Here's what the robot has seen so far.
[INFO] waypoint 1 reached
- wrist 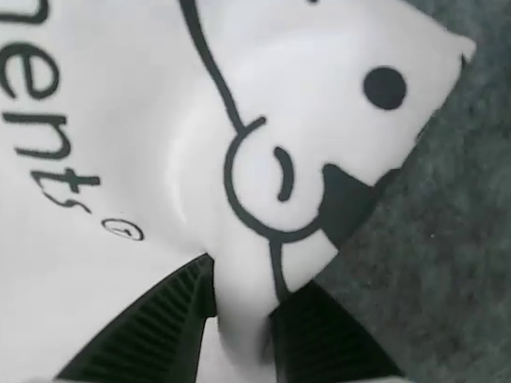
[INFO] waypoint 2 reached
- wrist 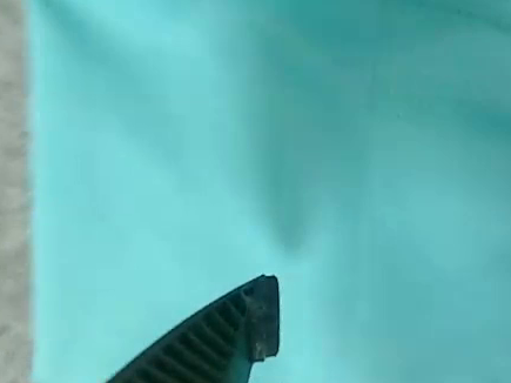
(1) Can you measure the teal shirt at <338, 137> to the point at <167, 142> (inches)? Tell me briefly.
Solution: approx 1.9 inches
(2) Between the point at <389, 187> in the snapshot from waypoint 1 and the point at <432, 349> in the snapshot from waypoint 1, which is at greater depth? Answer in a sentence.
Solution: The point at <432, 349> in the snapshot from waypoint 1 is further away.
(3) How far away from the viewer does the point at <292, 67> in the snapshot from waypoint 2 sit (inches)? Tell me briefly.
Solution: 5.6 inches or so.
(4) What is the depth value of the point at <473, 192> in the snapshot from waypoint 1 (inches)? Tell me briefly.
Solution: Around 6.0 inches.
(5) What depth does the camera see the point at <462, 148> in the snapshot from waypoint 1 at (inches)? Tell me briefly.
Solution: 5.7 inches.
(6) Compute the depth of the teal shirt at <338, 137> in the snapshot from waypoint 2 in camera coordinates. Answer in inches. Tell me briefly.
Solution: Depth: 5.5 inches.
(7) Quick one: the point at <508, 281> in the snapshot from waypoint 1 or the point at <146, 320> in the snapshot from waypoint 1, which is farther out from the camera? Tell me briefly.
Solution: the point at <508, 281> in the snapshot from waypoint 1
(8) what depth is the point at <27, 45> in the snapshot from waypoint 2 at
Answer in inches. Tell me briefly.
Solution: Roughly 6.3 inches.
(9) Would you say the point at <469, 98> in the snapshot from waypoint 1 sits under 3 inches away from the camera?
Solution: No
